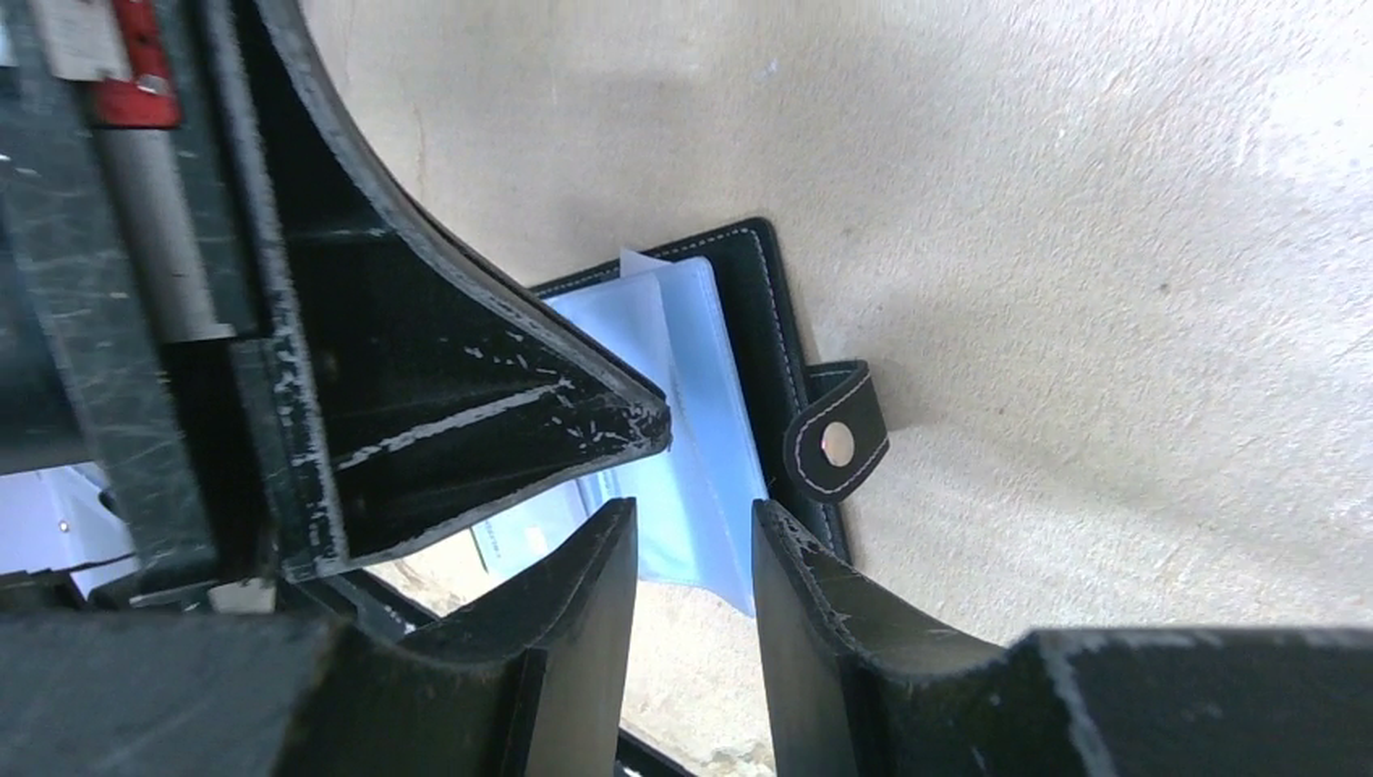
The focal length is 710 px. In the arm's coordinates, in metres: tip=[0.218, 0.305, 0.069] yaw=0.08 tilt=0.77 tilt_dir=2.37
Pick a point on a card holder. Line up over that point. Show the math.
Card holder: at (799, 444)
Spot straight below the gripper: (795, 453)
Offset right in the picture ~ 0.017 m
Offset up in the picture ~ 0.016 m
Picture right, in the arm's axes = (cos(yaw), sin(yaw)) = (cos(0.08), sin(0.08)) = (0.997, 0.080)
Picture up, in the arm's axes = (-sin(yaw), cos(yaw)) = (-0.080, 0.997)
Move = offset right * picture right + offset up * picture up = 0.017 * (0.997, 0.080) + 0.016 * (-0.080, 0.997) = (0.016, 0.017) m
Target = tip + move = (0.218, 0.305) + (0.016, 0.017) = (0.234, 0.322) m
Length of the move = sqrt(0.016**2 + 0.017**2) = 0.023 m
Lined up before the move (within 0.02 m)? 0.023 >= 0.02, so no
